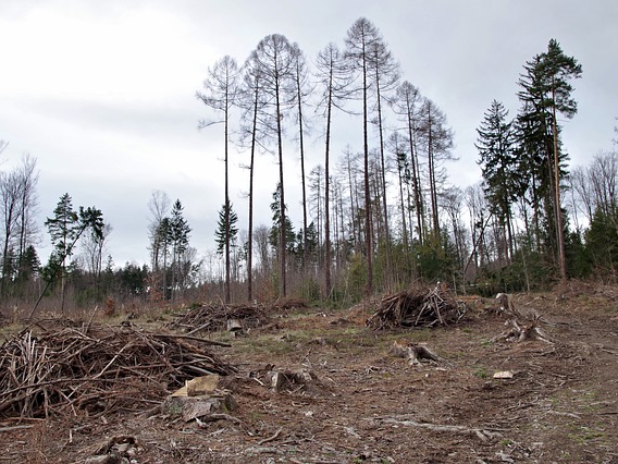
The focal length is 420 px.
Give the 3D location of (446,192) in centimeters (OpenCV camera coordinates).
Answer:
(982, -283, 3025)

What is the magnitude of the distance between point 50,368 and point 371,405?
12.9ft

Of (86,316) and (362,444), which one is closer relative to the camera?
(362,444)

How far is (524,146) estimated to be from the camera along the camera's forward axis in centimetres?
2872

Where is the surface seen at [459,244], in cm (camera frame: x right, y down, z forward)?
(1410, 119, 3971)

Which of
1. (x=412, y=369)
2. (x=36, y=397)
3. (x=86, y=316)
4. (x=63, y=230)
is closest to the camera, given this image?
(x=36, y=397)

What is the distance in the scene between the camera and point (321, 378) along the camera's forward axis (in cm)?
647

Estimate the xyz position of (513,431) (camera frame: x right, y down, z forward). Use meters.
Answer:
(1.92, 1.89, 4.01)

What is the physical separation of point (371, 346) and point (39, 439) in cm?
703

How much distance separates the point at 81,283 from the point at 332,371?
5615 cm

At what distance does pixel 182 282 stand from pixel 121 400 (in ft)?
151

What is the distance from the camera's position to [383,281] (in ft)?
75.6

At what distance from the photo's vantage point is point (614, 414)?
436 centimetres

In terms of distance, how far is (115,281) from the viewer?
54.0 metres

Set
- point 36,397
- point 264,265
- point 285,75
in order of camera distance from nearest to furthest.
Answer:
point 36,397 < point 285,75 < point 264,265

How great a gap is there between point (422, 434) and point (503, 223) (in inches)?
1141

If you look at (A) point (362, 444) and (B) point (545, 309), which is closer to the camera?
(A) point (362, 444)

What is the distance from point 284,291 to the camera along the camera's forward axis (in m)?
22.2

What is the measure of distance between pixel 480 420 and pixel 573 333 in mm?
6762

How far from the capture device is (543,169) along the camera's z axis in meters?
27.8

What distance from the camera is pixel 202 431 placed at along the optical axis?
3.68 m

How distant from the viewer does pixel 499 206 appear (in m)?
29.6
